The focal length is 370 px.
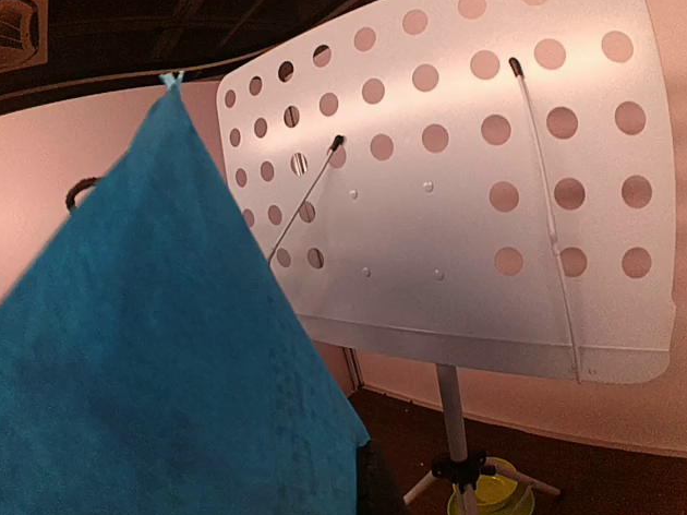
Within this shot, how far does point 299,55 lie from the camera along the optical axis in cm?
28.3

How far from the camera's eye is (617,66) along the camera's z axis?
150 millimetres

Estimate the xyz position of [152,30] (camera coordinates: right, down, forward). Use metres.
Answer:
(-1.660, -1.951, 2.482)

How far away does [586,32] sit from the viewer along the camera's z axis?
0.154 m

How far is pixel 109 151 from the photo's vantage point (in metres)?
0.680

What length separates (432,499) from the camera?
0.572m

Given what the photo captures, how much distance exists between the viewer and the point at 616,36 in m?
0.144

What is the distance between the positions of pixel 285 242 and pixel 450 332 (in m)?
0.176

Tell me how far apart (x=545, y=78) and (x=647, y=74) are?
0.063 m

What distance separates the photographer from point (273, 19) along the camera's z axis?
2.983m

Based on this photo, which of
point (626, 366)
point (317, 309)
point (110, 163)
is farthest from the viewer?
point (110, 163)

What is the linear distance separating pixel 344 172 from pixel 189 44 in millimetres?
3575

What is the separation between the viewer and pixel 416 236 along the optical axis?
26.5 cm

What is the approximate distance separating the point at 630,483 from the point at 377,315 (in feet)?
1.935

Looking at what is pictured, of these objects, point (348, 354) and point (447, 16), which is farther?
point (348, 354)

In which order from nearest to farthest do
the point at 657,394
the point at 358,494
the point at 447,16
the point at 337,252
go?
the point at 358,494
the point at 447,16
the point at 337,252
the point at 657,394

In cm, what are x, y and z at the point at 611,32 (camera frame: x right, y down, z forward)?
(15.2, -12.9, 14.5)

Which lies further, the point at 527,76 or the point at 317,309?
the point at 317,309

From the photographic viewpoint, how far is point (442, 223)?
0.249 meters

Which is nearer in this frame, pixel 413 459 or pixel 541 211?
pixel 541 211

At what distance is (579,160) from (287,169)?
23.8 centimetres

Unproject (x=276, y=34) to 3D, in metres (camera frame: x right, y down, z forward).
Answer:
(-0.641, -2.096, 3.019)

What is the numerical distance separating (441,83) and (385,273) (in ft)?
0.489
